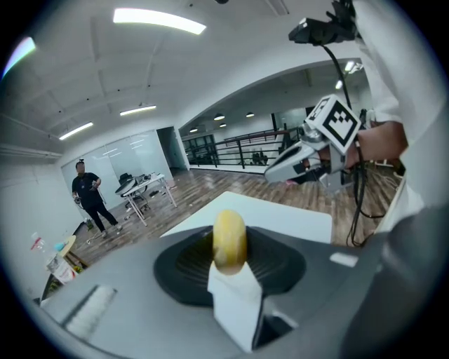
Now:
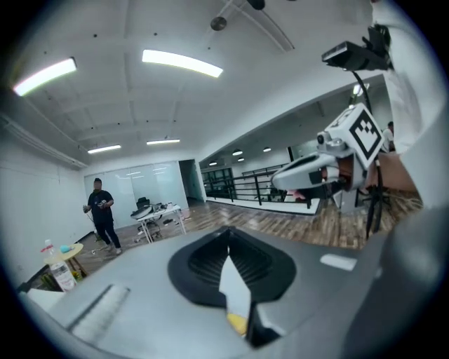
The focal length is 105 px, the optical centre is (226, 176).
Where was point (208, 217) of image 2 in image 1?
[194, 184]
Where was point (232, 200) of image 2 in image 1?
[216, 166]
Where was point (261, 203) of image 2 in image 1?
[244, 167]
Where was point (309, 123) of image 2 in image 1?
[296, 91]
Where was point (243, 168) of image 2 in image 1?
[226, 134]
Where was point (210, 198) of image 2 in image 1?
[193, 165]
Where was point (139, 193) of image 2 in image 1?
[120, 170]
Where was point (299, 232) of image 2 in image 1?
[280, 191]
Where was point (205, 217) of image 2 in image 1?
[191, 184]
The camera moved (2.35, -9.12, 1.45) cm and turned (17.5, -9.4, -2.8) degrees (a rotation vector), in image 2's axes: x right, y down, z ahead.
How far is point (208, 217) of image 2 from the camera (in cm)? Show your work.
In image 1: (194, 184)
Lens distortion: small
Corrected for the turn = (194, 184) rotated by (-17.5, 9.4, 2.8) degrees = (209, 216)
Shift in x = 209 - 208 = 1 px, too small to triangulate
Depth ~ 302.5 cm
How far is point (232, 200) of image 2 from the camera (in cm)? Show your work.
In image 1: (216, 166)
Lens distortion: small
Corrected for the turn = (216, 166) rotated by (-17.5, 9.4, 2.8) degrees = (233, 198)
Shift in y = 198 - 200 = -2 px, too small to triangulate
Depth ~ 389.8 cm
